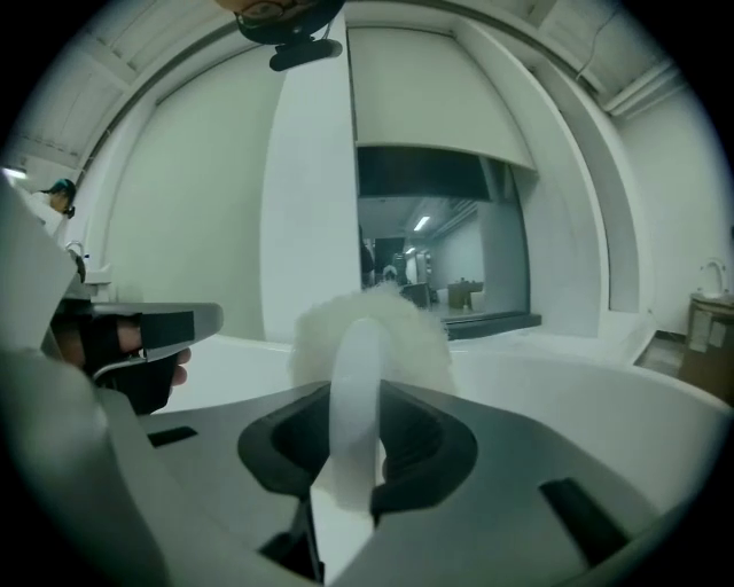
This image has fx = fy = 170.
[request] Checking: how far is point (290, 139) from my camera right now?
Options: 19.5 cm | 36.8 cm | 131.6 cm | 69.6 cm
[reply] 36.8 cm
